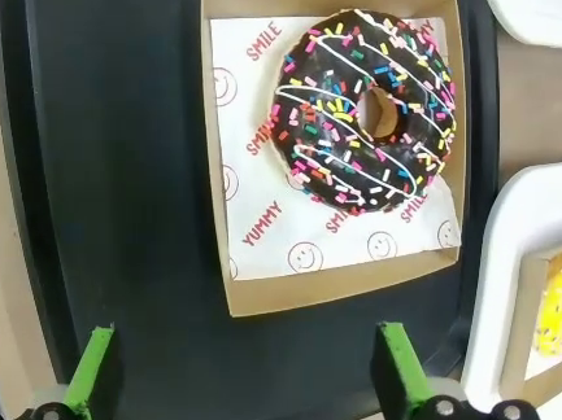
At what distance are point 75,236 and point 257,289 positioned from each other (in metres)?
0.092

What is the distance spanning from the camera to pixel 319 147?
0.200 meters

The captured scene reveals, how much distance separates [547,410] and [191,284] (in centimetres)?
39.8

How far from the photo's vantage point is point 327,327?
0.270 meters

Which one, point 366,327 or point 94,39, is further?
point 366,327

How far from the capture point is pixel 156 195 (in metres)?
0.216

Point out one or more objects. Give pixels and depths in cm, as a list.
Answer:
- holder (256, 279): 23.1 cm
- donut (369, 108): 20.4 cm

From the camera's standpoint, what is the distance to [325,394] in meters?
0.283

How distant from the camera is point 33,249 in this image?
191mm

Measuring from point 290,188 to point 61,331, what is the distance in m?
0.134

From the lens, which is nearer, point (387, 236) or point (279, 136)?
point (279, 136)

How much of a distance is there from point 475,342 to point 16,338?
279 mm

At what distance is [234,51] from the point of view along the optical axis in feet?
0.654

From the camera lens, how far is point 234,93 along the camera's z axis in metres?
0.204

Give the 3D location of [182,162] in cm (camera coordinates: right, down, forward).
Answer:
(-4.6, -2.2, 21.7)

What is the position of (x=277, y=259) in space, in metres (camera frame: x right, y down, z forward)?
(-0.002, 0.025, 0.232)

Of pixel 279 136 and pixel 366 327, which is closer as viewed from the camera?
pixel 279 136

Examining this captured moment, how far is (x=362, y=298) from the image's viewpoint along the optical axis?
274mm
